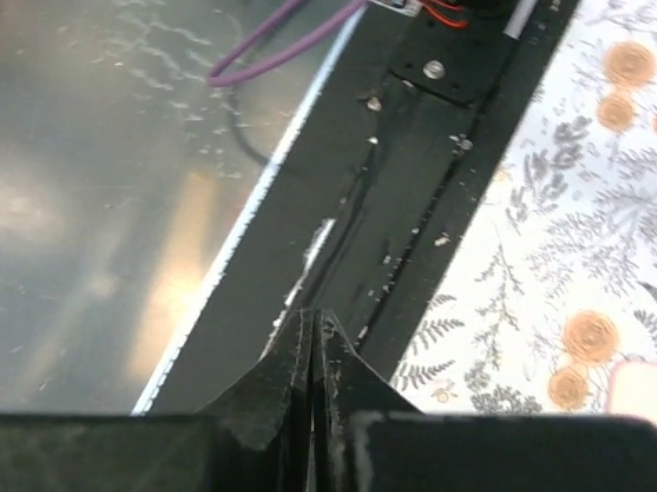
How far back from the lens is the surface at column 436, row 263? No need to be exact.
0.42 metres
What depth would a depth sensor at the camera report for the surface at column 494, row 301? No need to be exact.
0.41 metres
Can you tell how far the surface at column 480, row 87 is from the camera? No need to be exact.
0.43 metres
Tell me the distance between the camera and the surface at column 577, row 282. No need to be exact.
0.41 metres
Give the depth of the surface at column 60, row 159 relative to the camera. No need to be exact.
0.45 metres
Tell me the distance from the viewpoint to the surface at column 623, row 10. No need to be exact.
0.44 metres
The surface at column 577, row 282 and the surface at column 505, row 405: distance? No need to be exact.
0.11 metres
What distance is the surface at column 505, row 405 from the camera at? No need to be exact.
0.40 metres
